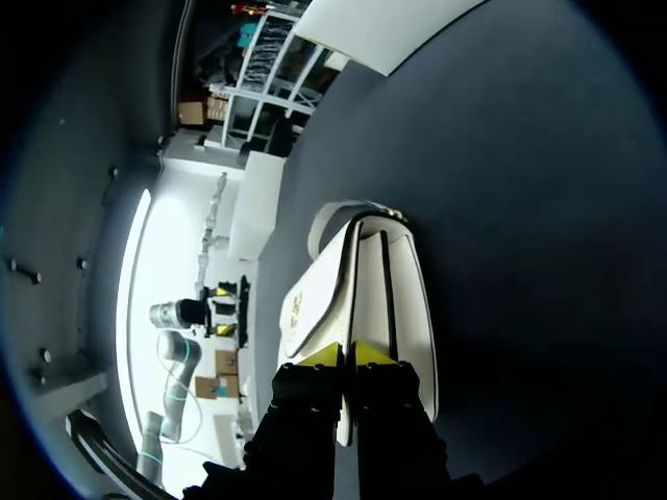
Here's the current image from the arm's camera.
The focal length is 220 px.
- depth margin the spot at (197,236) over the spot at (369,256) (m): 2.5
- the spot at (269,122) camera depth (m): 3.0
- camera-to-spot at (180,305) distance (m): 0.5
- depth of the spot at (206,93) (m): 2.2
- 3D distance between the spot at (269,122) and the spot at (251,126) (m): 0.5
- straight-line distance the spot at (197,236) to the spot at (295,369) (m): 3.4
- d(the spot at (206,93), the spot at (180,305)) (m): 3.6
